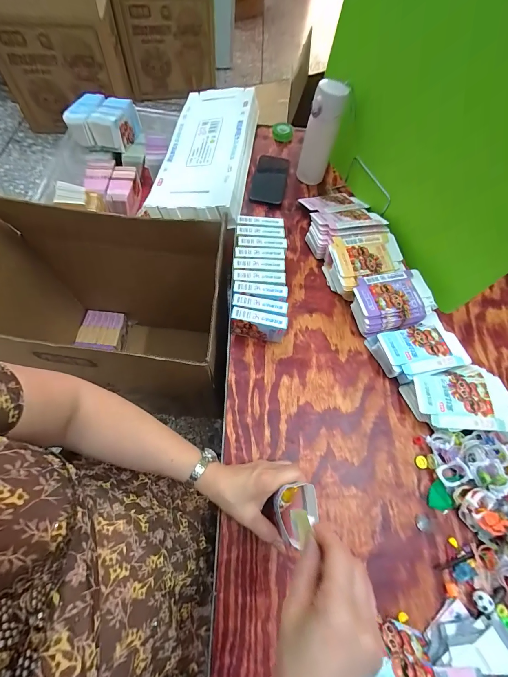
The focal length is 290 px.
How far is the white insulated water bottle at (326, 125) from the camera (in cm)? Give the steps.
Edges: (336, 80), (305, 184)
Actual span parallel to the image plane ≈ 24.0 cm
Span in pixels = sqrt((336 - 305)^2 + (184 - 80)^2) = 109 px
Depth = focal length * actual span / span in pixels = 290 * 24.0 / 109 = 63.9 cm
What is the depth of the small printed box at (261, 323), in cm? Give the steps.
Edges: (230, 318), (286, 330)
Actual span parallel to the image plane ≈ 9.9 cm
Span in pixels = sqrt((286 - 230)^2 + (330 - 318)^2) = 57 px
Depth = focal length * actual span / span in pixels = 290 * 9.9 / 57 = 50.4 cm
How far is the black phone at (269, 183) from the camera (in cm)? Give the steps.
Edges: (274, 156), (265, 204)
Actual span parallel to the image plane ≈ 11.9 cm
Span in pixels = sqrt((274 - 265)^2 + (204 - 156)^2) = 49 px
Depth = focal length * actual span / span in pixels = 290 * 11.9 / 49 = 70.4 cm
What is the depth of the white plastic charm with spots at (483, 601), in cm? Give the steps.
Edges: (477, 590), (490, 614)
Actual span parallel to the image plane ≈ 3.7 cm
Span in pixels = sqrt((490 - 477)^2 + (614 - 590)^2) = 27 px
Depth = focal length * actual span / span in pixels = 290 * 3.7 / 27 = 39.7 cm
